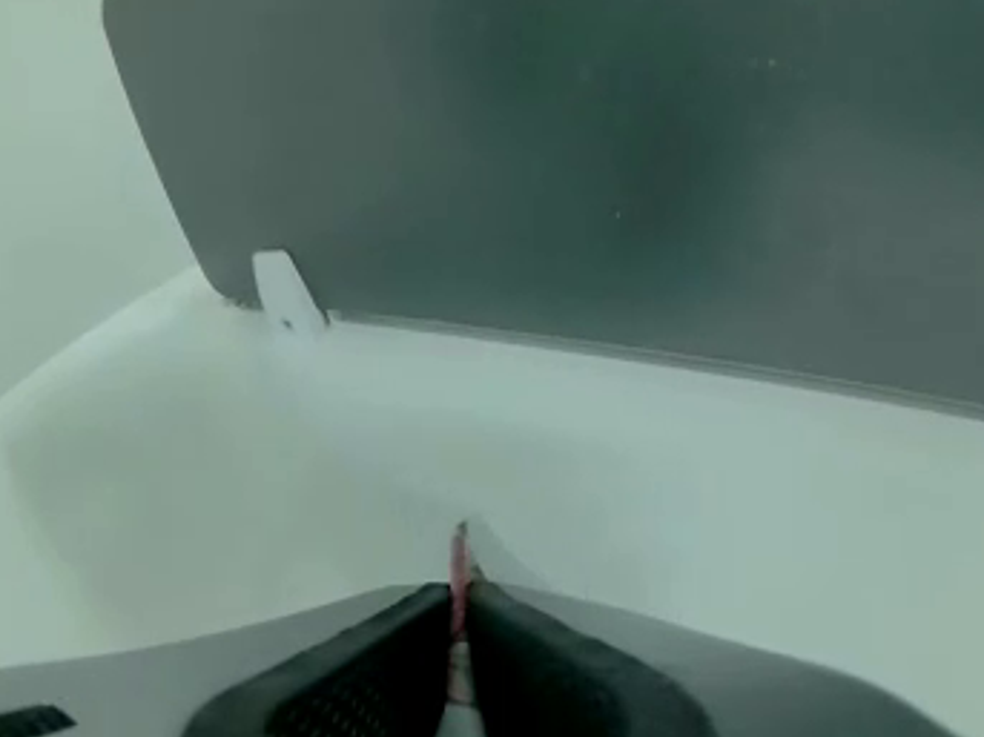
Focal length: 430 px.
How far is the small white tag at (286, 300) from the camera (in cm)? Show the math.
True size ≈ 5.9 cm
Edges: (259, 254), (305, 333)
Size in the image = √((305 − 259)² + (333 − 254)²) = 91 px
Distance = focal length × true size ÷ size in the image = 430 × 5.9 ÷ 91 = 27.9 cm
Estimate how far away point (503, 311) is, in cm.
20.7
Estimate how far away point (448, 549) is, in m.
0.14
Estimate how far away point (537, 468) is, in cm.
16.3
